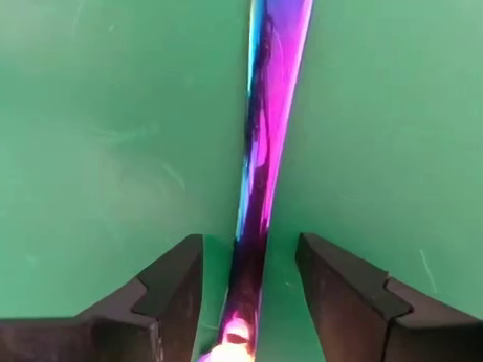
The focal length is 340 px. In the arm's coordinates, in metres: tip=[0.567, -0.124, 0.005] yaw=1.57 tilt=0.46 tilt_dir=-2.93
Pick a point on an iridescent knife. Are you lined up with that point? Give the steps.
Iridescent knife: pixel (263, 157)
Spot straight below the gripper: (258, 250)
Gap right in the picture ≈ 0.002 m
Gap up in the picture ≈ 0.029 m
Picture right, in the arm's axes = (cos(yaw), sin(yaw)) = (cos(1.57), sin(1.57)) = (0.001, 1.000)
Picture up, in the arm's axes = (-sin(yaw), cos(yaw)) = (-1.000, 0.001)
Move = gap right · picture right + gap up · picture up = 0.002 · (0.001, 1.000) + 0.029 · (-1.000, 0.001) = (-0.029, 0.002) m
Target = tip + move = (0.567, -0.124) + (-0.029, 0.002) = (0.538, -0.122) m
Distance to move = √((-0.029)² + 0.002²) = 0.029 m
Lined up (within 0.02 m)? 0.029 ≥ 0.02, so no
